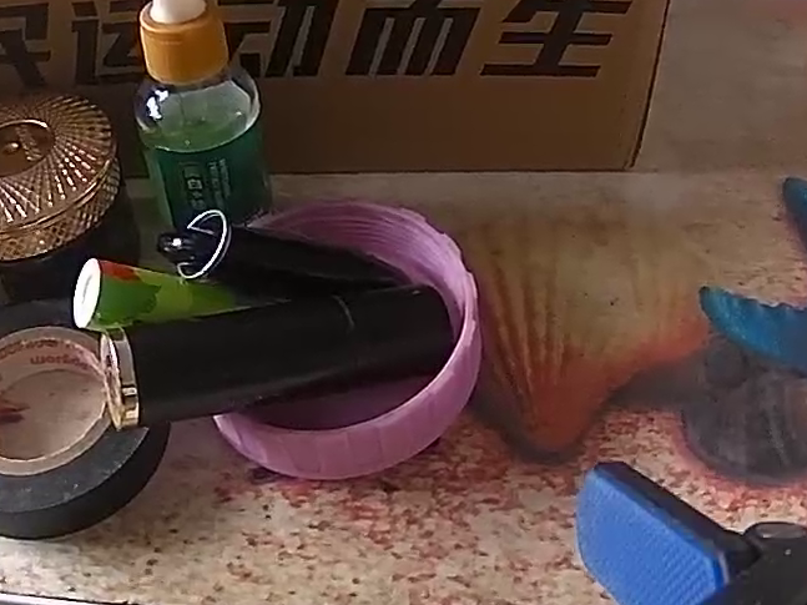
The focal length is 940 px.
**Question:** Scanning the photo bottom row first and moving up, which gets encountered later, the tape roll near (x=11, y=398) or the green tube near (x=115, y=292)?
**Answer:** the green tube

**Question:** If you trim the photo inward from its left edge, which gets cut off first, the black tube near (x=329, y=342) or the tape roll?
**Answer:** the tape roll

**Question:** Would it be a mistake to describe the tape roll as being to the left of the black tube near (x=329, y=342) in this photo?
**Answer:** no

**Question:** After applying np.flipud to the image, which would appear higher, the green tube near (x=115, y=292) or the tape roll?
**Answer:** the tape roll

